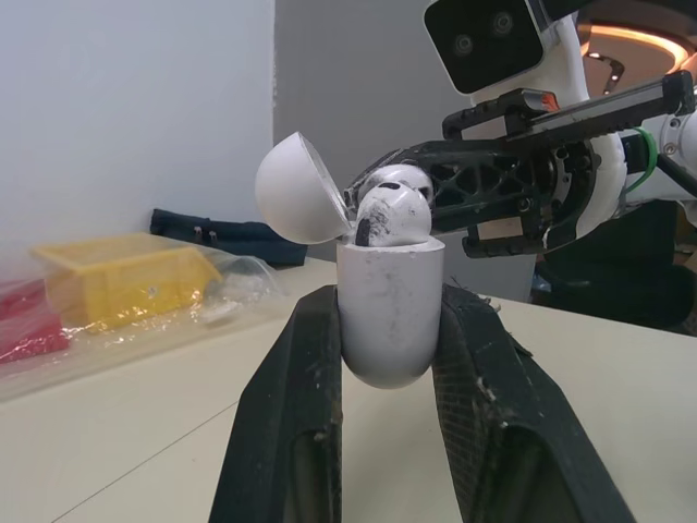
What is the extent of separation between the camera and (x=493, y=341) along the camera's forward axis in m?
0.071

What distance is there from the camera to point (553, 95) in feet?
0.533

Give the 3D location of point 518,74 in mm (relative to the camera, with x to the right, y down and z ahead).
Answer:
(66, -74, 166)

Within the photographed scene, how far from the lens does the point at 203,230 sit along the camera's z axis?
65.3cm

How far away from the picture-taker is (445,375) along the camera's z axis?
79mm

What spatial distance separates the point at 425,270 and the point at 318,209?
0.079ft

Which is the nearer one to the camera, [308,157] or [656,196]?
[308,157]

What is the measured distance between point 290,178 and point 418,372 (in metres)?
0.045

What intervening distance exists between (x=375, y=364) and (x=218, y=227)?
0.643 metres

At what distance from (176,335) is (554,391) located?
1.494 feet

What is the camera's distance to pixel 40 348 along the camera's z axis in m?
0.386

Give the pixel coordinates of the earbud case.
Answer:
(389, 317)

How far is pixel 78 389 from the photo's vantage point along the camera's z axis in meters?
0.358

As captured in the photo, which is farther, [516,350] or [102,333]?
[102,333]

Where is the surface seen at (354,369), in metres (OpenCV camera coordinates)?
(0.001, 0.021, 0.085)

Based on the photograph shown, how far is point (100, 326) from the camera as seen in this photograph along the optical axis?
1.436ft

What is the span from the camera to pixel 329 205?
8.4 cm

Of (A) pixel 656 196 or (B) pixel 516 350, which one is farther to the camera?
(A) pixel 656 196
